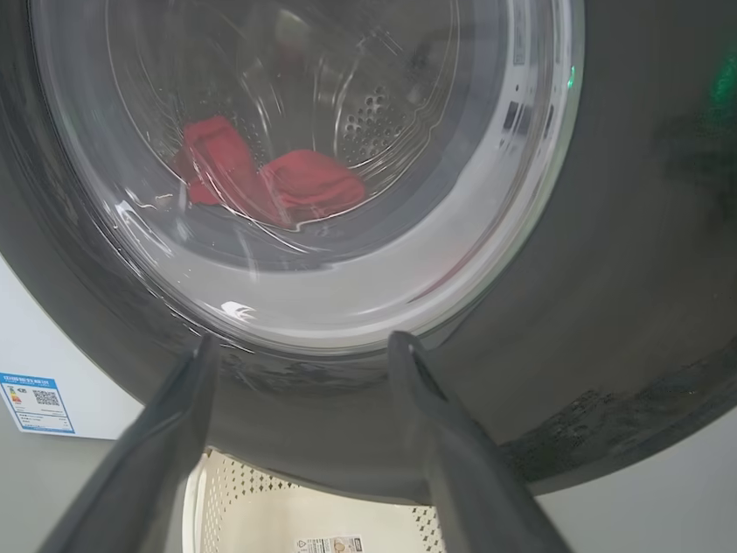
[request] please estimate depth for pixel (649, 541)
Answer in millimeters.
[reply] The depth is 611 millimeters.
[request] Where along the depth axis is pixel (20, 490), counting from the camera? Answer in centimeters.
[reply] About 44.7 centimeters from the camera.
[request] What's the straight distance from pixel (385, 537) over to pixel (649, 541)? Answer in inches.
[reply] Roughly 14.4 inches.
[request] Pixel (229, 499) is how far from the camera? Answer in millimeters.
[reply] 483 millimeters.
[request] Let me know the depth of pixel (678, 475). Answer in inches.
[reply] I'd estimate 28.3 inches.
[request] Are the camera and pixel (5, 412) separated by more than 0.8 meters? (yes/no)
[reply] No.
